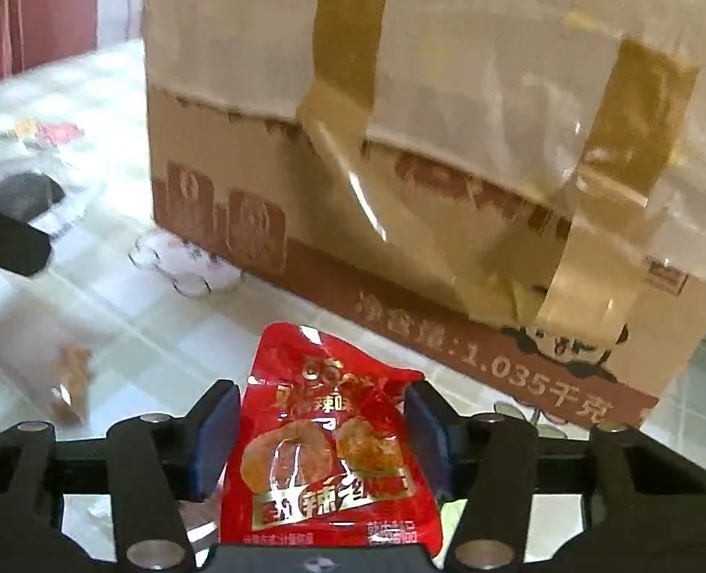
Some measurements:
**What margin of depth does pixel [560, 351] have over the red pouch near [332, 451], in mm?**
It's 98 mm deeper.

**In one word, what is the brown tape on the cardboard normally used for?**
Sealing

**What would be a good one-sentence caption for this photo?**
A gripper holds a shiny red snack packet in front of a taped cardboard box on a table.

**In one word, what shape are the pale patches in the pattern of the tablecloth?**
Square

